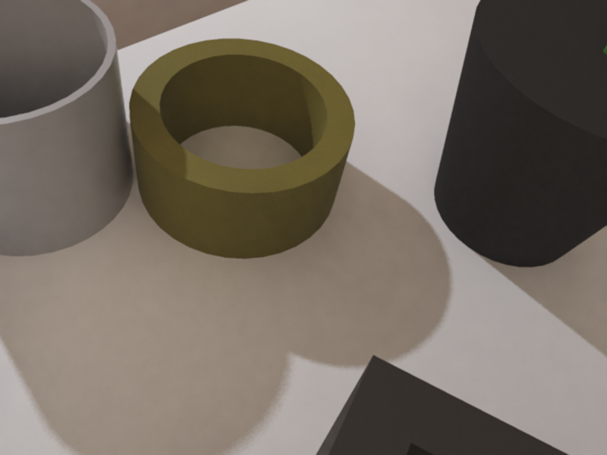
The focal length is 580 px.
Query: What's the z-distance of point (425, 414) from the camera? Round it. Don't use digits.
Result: eleven centimetres
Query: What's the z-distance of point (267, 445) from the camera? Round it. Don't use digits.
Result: twenty-two centimetres
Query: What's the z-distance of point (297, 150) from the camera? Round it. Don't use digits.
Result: thirty-two centimetres
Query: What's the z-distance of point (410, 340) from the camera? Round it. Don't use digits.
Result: twenty-six centimetres
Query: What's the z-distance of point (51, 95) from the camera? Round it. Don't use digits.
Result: twenty-nine centimetres
